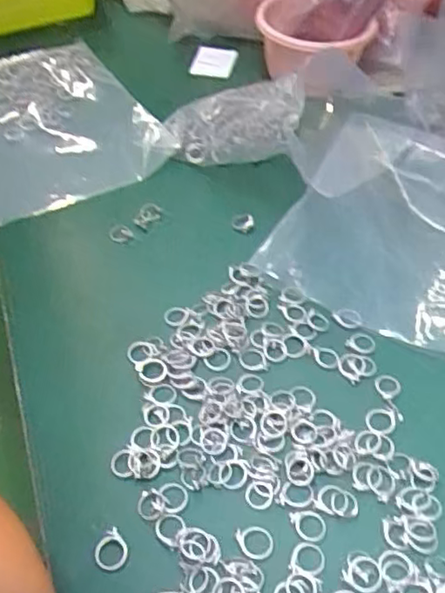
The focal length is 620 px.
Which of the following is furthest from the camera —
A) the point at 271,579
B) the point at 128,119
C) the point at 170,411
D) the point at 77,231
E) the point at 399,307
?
the point at 128,119

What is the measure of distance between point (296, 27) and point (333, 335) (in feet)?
1.664

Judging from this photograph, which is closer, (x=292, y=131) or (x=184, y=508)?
(x=184, y=508)

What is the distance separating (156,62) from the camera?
3.215 ft

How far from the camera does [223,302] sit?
58.5 centimetres

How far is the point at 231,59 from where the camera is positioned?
0.902 meters

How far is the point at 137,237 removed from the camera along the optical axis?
0.655m

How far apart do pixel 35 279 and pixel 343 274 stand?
0.316m

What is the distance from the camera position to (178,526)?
17.35 inches

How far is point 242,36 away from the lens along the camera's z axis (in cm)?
91.6

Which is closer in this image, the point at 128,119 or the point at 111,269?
the point at 111,269

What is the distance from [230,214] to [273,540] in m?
0.359

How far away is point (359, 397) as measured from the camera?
0.521 metres

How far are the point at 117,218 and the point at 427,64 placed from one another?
477 mm

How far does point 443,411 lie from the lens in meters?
0.515

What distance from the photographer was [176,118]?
761 millimetres

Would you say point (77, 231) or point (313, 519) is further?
point (77, 231)

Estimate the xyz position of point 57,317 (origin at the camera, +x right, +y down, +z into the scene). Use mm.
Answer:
(-164, 21, 616)

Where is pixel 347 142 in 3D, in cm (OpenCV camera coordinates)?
(13.7, -16.9, 68.9)

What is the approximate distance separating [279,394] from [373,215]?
22.1cm

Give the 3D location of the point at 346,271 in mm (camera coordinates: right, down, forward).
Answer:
(122, -25, 610)

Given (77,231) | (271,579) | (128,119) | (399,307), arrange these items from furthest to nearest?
(128,119) → (77,231) → (399,307) → (271,579)

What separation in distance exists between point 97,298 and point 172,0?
1.856 ft
